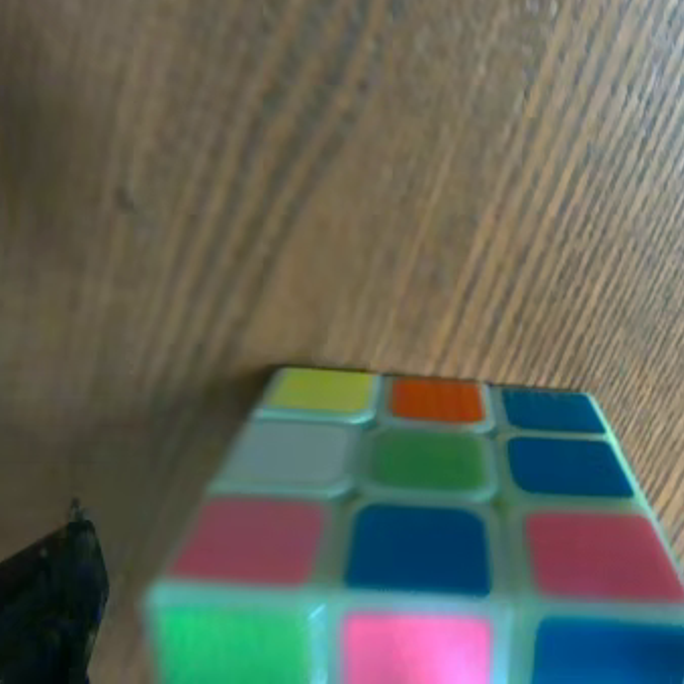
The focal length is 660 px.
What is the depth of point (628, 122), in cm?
10.2
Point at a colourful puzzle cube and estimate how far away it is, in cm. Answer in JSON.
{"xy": [421, 545], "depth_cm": 7.2}
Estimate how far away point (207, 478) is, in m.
0.13
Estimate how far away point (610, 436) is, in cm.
10.0
